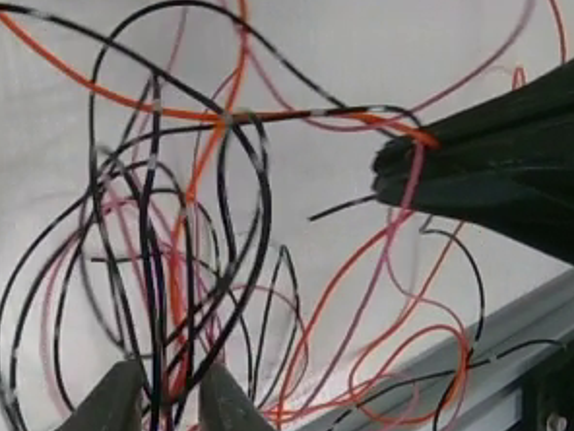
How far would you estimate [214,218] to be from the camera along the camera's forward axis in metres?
0.289

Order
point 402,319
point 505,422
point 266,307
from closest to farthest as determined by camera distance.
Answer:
point 266,307 < point 402,319 < point 505,422

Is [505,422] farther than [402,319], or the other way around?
[505,422]

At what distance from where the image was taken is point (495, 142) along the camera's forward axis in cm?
19.3

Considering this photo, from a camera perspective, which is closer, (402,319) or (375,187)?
(375,187)

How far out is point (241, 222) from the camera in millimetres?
299

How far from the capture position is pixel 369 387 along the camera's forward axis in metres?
0.374

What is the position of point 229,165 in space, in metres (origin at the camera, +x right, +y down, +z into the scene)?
(-0.024, -0.019, 0.292)

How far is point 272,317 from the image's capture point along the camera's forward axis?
1.045 feet

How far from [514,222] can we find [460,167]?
0.087 feet

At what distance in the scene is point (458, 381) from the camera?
42.9 centimetres

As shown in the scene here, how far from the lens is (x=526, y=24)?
42.6 cm

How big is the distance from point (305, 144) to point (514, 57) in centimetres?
15.9

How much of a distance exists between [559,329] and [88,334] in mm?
347

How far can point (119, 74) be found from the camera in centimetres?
25.3

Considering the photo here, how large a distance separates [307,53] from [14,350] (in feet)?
0.544

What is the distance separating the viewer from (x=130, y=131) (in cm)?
25.8

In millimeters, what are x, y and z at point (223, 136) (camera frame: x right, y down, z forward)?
(-26, -29, 288)

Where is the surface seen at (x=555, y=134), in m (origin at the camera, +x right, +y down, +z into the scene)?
(0.059, -0.018, 0.183)

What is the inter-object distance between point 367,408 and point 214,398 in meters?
0.275

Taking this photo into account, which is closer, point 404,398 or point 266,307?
point 266,307

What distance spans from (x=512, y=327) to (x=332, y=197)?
0.186 metres

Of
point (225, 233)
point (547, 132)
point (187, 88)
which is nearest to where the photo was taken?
point (547, 132)
